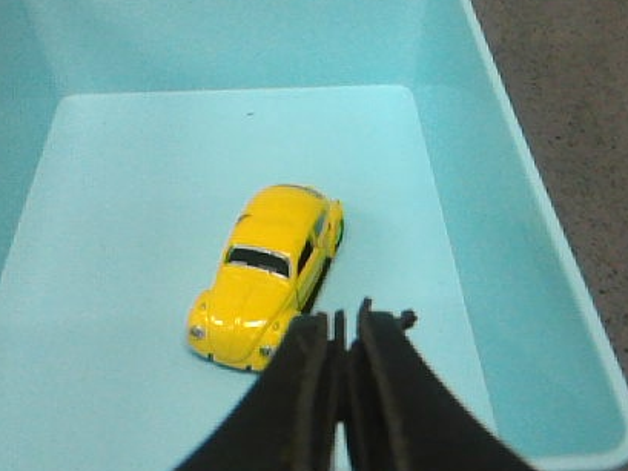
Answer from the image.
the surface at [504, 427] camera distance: 0.301 m.
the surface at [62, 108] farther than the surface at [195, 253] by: 0.081 m.
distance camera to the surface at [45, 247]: 0.382 m.
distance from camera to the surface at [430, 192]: 0.407 m.
